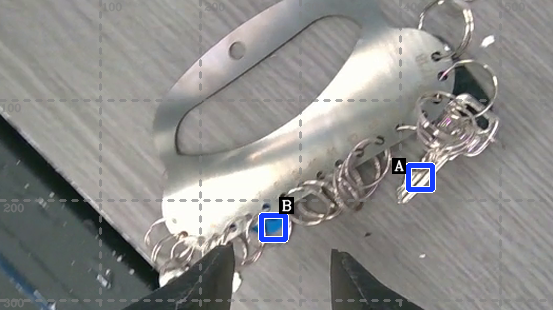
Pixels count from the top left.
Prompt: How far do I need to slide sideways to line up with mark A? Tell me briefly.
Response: Estimate: 6 cm right.

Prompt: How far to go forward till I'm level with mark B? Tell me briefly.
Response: 4 cm or so.

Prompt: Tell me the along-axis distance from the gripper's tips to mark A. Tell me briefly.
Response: 5 cm ahead.

